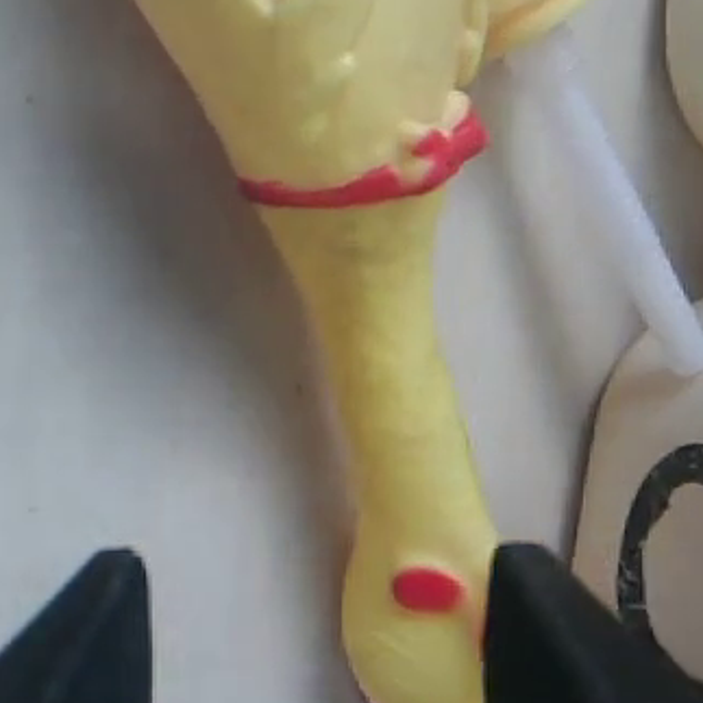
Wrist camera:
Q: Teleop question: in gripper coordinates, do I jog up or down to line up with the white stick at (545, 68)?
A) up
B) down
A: A)
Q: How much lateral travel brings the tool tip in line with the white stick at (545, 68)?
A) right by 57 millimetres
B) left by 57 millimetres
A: A)
